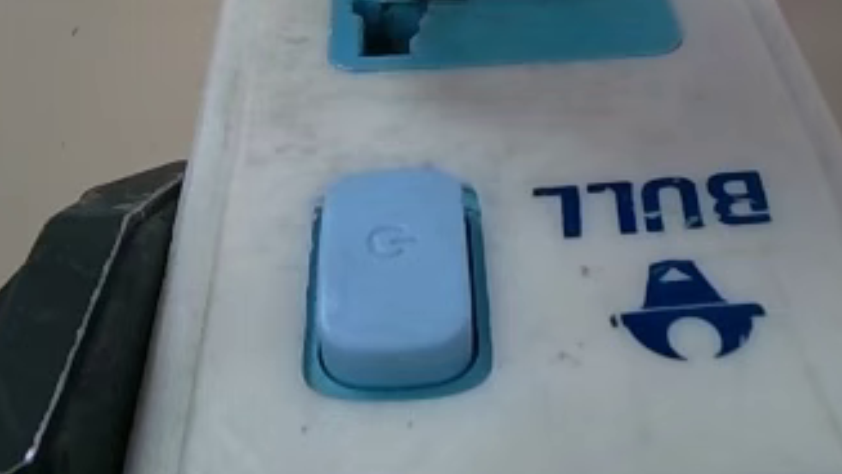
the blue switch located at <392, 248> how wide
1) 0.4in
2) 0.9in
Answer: 1
